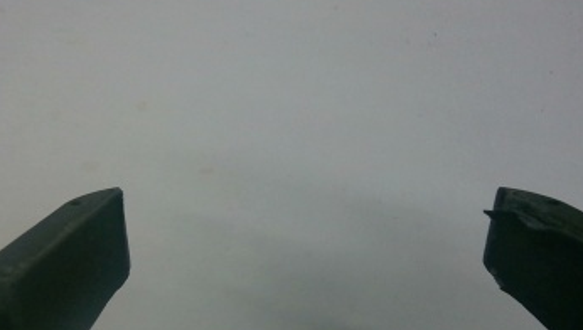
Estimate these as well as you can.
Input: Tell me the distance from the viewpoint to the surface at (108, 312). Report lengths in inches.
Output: Approximately 5.6 in.
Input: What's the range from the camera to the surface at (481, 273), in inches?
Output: Approximately 6.0 in.
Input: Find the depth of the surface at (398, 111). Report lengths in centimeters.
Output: Approximately 20.3 cm.
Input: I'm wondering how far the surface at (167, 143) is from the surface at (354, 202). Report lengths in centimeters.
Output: Approximately 10.2 cm.
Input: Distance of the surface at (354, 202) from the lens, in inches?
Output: Approximately 6.8 in.
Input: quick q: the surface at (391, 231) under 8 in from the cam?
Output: Yes.
